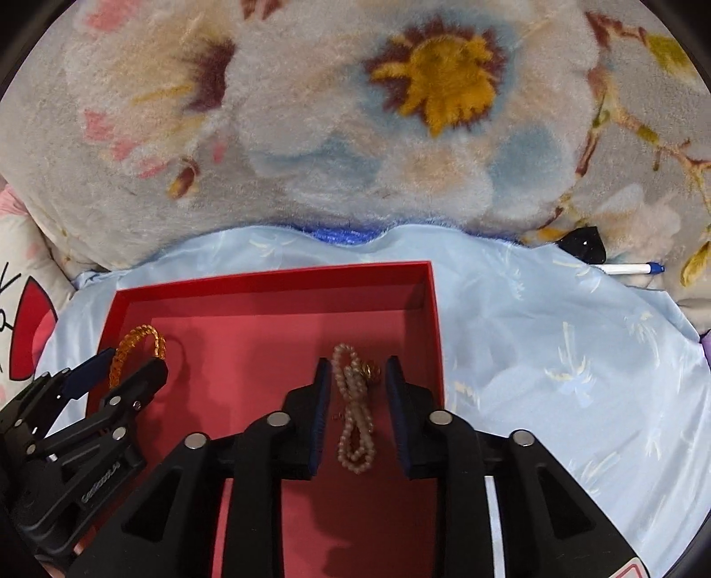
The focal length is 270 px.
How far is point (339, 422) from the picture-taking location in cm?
14.4

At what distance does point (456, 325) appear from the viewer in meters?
0.166

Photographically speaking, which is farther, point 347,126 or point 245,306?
point 245,306

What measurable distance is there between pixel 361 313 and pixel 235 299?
0.272ft

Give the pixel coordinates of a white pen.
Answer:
(631, 268)

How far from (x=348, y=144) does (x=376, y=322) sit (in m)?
0.111

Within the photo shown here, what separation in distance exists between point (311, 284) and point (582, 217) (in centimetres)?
22.4

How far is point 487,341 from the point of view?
0.155 metres

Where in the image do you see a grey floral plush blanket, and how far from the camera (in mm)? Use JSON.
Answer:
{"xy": [356, 111], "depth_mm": 125}

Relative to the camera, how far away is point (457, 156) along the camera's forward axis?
145mm

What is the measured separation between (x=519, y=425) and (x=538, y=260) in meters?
0.131

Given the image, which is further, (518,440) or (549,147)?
(549,147)

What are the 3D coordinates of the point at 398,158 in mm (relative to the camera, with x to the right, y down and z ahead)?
(25, -87, 153)

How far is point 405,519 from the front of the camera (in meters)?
0.112

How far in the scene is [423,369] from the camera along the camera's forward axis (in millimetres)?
151

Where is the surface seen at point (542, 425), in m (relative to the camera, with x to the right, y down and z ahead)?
(0.111, 0.075, 0.124)

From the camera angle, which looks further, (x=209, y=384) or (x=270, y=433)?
(x=209, y=384)

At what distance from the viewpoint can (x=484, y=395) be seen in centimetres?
14.3

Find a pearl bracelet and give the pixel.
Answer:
(353, 409)

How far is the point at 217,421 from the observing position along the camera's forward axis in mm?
154
